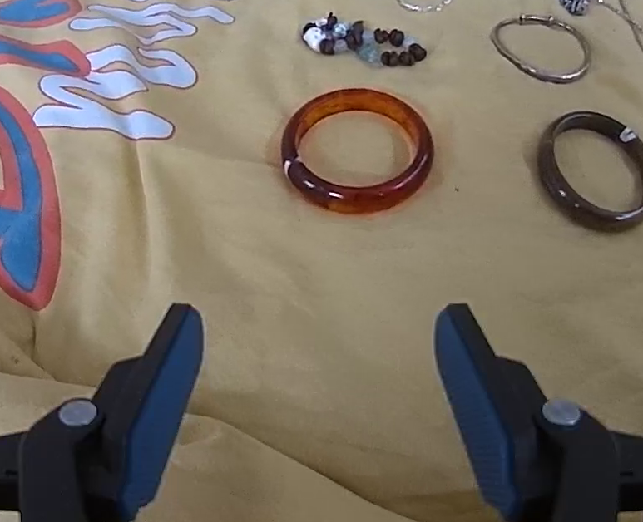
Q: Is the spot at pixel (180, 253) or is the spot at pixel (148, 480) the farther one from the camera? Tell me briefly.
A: The spot at pixel (180, 253).
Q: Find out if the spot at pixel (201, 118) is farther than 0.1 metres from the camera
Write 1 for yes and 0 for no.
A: 1
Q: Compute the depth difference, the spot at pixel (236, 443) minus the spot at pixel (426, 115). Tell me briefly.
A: I'd say -0.089 metres.
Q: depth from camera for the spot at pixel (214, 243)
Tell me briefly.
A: It's about 0.225 metres away.
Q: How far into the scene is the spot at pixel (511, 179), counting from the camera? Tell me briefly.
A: Approximately 0.244 metres.
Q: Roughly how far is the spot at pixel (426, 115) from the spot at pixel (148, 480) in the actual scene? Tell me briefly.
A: Roughly 0.236 metres.
